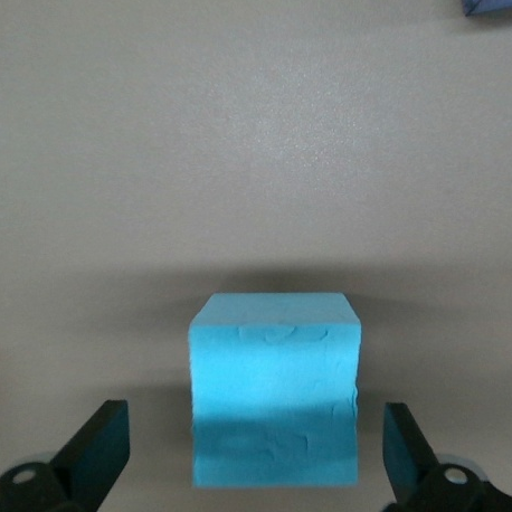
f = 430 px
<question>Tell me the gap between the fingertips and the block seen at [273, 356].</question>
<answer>34 millimetres.</answer>
